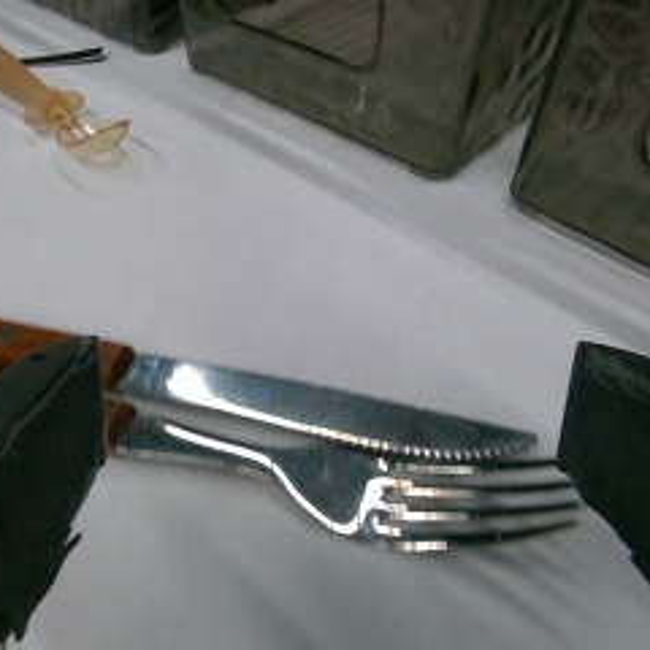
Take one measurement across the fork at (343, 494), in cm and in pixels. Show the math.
Real size ≈ 2.1 cm
Edge pixels: (339, 536), (349, 447)
Size in pixels = √((349 − 339)² + (536 − 447)²) = 90 px
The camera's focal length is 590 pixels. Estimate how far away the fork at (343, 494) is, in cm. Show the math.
Depth = focal length × real size / size in pixels = 590 × 2.1 / 90 = 13.8 cm
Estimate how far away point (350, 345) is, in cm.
16.9
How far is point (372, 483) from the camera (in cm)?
13.8
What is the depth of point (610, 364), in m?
0.085
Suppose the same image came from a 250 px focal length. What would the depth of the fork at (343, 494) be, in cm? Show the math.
Depth = focal length × real size / size in pixels = 250 × 2.1 / 90 = 5.8 cm
